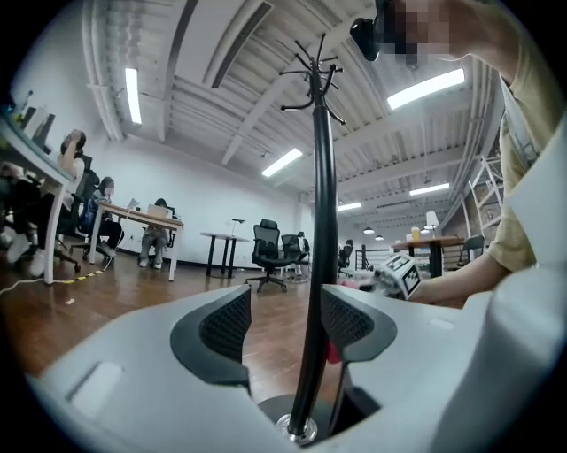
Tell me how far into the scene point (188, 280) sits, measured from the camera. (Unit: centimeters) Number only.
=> 154.0
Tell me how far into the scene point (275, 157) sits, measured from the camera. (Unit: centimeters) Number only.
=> 330.1
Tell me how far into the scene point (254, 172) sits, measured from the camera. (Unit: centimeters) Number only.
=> 383.5
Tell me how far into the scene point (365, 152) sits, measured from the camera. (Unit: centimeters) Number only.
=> 266.5
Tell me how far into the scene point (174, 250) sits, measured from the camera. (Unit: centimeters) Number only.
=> 137.7
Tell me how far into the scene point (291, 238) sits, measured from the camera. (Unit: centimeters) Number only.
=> 280.1
